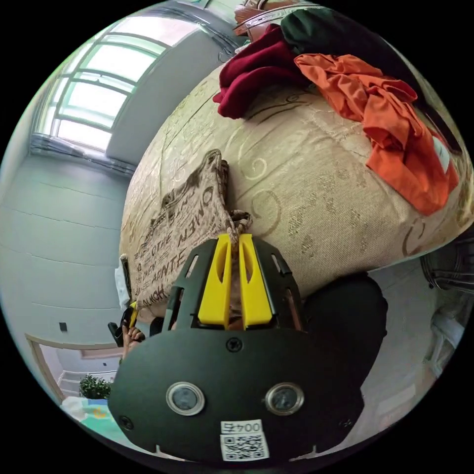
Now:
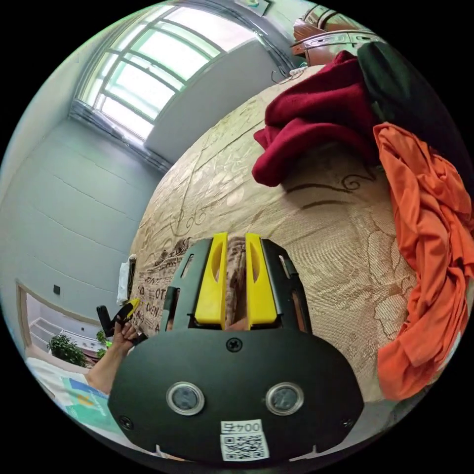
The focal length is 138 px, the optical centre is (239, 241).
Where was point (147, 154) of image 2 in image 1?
[111, 163]
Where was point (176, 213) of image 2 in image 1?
[155, 189]
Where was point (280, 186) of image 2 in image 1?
[242, 118]
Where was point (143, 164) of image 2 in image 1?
[109, 174]
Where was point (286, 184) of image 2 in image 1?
[246, 115]
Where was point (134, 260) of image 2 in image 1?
[125, 259]
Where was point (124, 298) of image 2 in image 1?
[125, 298]
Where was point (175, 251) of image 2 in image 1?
[163, 210]
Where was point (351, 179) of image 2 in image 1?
[292, 96]
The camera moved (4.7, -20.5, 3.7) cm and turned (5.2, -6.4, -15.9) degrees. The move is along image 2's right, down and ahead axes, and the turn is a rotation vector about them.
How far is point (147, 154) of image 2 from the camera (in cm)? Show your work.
In image 1: (111, 163)
Lens distortion: too large to triangulate
Depth ~ 213.7 cm
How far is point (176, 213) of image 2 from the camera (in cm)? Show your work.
In image 1: (155, 189)
Lens distortion: too large to triangulate
Depth ~ 77.1 cm
